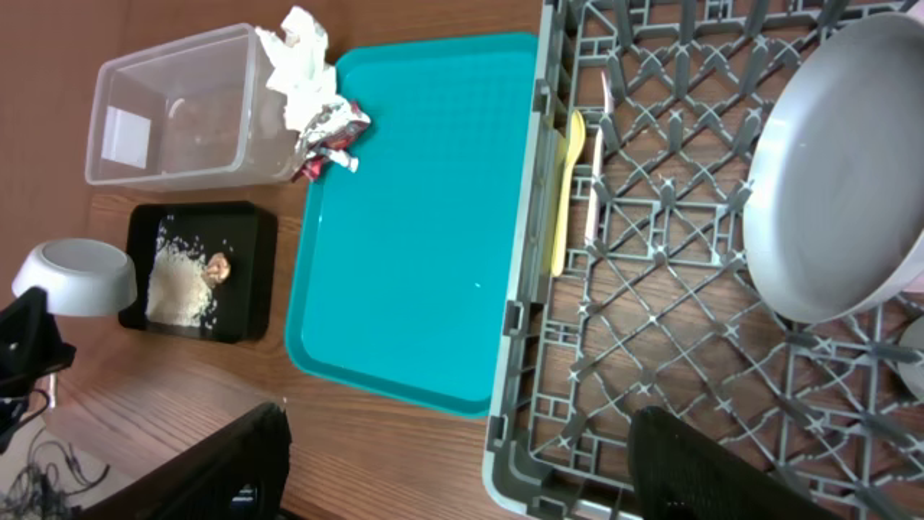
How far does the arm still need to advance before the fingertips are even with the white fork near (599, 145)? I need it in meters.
Around 0.360 m forward.
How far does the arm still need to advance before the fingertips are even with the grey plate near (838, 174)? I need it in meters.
Around 0.229 m forward.
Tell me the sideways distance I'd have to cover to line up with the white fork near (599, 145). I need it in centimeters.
12.7 cm right.
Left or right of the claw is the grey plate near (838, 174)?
I'd say right.
